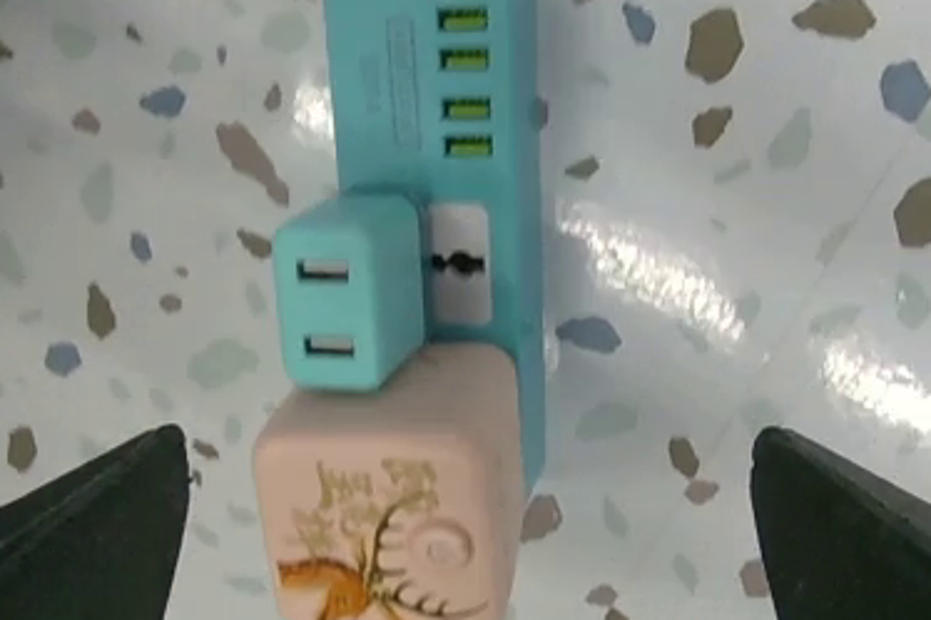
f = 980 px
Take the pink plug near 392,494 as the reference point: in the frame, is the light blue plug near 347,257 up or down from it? up
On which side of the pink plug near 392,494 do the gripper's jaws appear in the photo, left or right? right
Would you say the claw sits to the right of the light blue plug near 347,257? Yes
